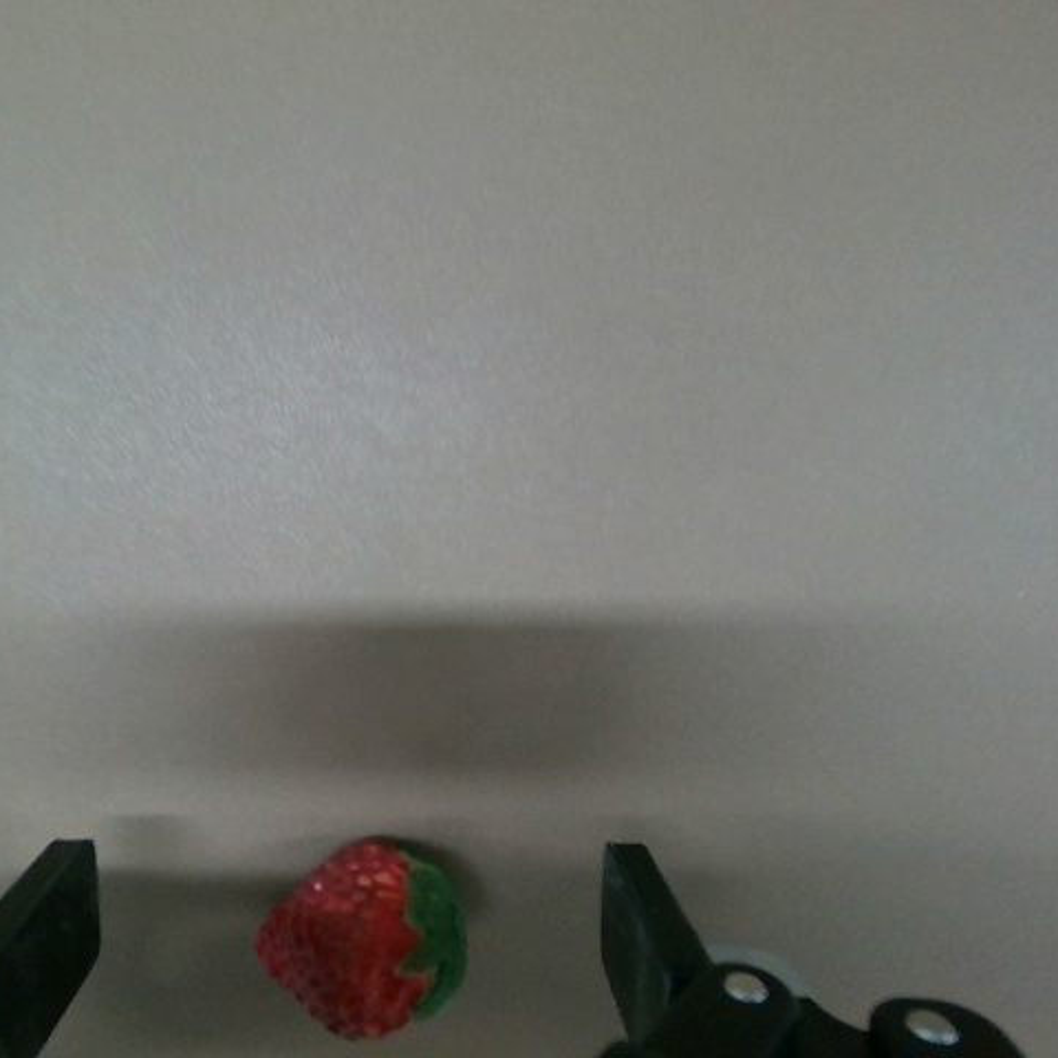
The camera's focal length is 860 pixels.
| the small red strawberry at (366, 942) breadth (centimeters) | 3.3 |
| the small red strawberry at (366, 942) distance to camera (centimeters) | 14.7 |
